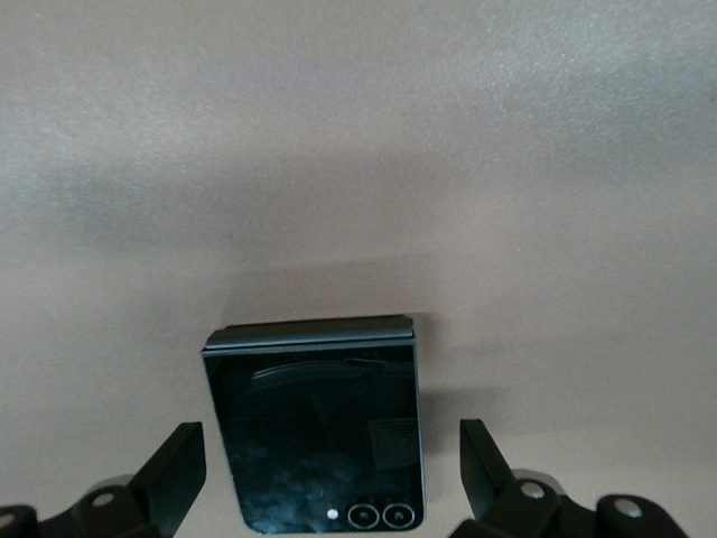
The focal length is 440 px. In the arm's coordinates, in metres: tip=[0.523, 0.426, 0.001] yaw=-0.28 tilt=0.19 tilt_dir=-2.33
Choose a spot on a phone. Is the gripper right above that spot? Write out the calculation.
Phone: pixel (315, 397)
Going straight down, the gripper lands at: (332, 428)
Gap right in the picture ~ -0.003 m
Gap up in the picture ~ 0.023 m
Picture right, in the arm's axes = (cos(yaw), sin(yaw)) = (cos(-0.28), sin(-0.28)) = (0.961, -0.276)
Picture up, in the arm's axes = (-sin(yaw), cos(yaw)) = (0.276, 0.961)
Move = gap right * picture right + gap up * picture up = -0.003 * (0.961, -0.276) + 0.023 * (0.276, 0.961) = (0.003, 0.023) m
Target = tip + move = (0.523, 0.426) + (0.003, 0.023) = (0.526, 0.449) m
Length of the move = sqrt(0.003**2 + 0.023**2) = 0.023 m
Lined up (within 0.02 m)? 0.023 >= 0.02, so no
